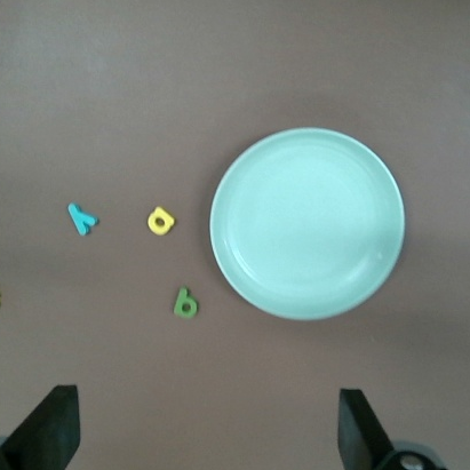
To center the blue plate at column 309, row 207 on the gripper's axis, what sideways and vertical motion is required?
right by 8.5 centimetres / up by 5.5 centimetres
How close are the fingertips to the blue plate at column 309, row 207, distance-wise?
32.8 centimetres
